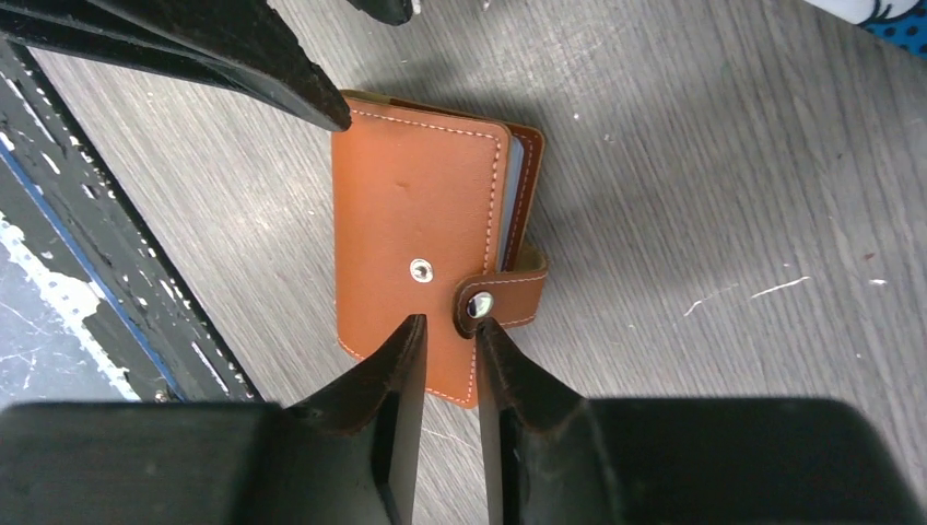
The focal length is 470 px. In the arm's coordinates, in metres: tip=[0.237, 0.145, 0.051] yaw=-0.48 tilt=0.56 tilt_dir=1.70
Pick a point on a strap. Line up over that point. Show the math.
Strap: pixel (515, 293)
Where the gripper would land: (450, 323)
Error right in the picture ≈ 0.017 m
Error up in the picture ≈ 0.006 m
Picture right, in the arm's axes = (cos(yaw), sin(yaw)) = (cos(-0.48), sin(-0.48)) = (0.887, -0.462)
Picture up, in the arm's axes = (-sin(yaw), cos(yaw)) = (0.462, 0.887)
Move = error right · picture right + error up · picture up = 0.017 · (0.887, -0.462) + 0.006 · (0.462, 0.887) = (0.018, -0.003) m
Goal = tip + move = (0.237, 0.145) + (0.018, -0.003) = (0.255, 0.142) m
Distance to move = √(0.018² + (-0.003)²) = 0.018 m
Lined up before moving (within 0.02 m)? 0.018 < 0.02, so yes
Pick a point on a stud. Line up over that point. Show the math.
Stud: pixel (420, 268)
Where the gripper would land: (450, 323)
Error right in the picture ≈ -0.016 m
Error up in the picture ≈ 0.011 m
Picture right, in the arm's axes = (cos(yaw), sin(yaw)) = (cos(-0.48), sin(-0.48)) = (0.887, -0.462)
Picture up, in the arm's axes = (-sin(yaw), cos(yaw)) = (0.462, 0.887)
Move = error right · picture right + error up · picture up = -0.016 · (0.887, -0.462) + 0.011 · (0.462, 0.887) = (-0.009, 0.017) m
Goal = tip + move = (0.237, 0.145) + (-0.009, 0.017) = (0.228, 0.162) m
Distance to move = √((-0.009)² + 0.017²) = 0.019 m
Lined up before moving (within 0.02 m)? 0.019 < 0.02, so yes
